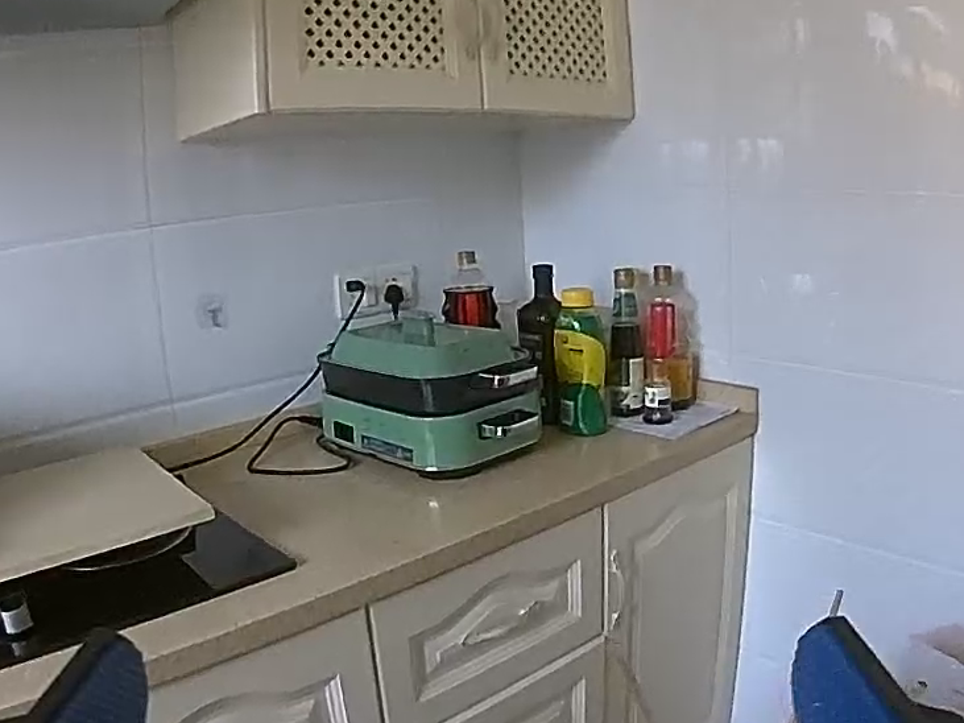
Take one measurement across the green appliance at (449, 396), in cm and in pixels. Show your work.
Actual size ~ 33.4 cm
Opposite edges: (325, 396), (538, 396)
Size in the image = 538 - 325 = 213 px
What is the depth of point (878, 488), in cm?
121.8
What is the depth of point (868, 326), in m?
1.18
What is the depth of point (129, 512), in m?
0.90
